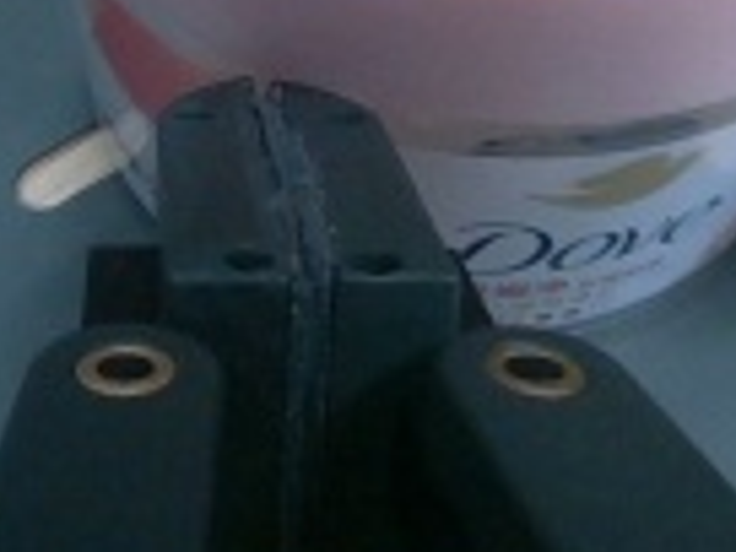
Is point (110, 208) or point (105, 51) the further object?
point (110, 208)

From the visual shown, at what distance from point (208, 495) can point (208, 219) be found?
0.024 meters

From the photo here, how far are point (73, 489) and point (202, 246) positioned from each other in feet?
0.072

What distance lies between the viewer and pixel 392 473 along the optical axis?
8.3 centimetres

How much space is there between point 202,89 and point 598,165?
0.108 ft

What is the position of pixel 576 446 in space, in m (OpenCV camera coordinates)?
(0.011, 0.009, 0.071)

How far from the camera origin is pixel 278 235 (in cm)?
8.0

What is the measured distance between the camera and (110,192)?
0.503 feet

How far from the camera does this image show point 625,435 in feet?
0.236

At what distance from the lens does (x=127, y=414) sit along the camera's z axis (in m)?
0.068

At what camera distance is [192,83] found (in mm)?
107

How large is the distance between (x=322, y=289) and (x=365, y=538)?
1.9cm

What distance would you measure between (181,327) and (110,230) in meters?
0.076

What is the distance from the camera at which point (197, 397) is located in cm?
7.0

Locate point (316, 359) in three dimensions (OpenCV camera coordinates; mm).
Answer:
(-4, 5, 79)

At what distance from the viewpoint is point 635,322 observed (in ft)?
0.493

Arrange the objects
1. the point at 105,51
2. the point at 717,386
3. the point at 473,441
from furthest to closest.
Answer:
the point at 717,386
the point at 105,51
the point at 473,441

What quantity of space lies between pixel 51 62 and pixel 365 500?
0.101m

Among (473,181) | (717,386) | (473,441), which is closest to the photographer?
(473,441)

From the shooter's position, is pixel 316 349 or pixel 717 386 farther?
pixel 717 386

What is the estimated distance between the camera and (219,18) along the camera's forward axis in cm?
9.3

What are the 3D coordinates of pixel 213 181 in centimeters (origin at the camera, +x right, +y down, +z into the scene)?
(-1.1, -0.7, 8.6)
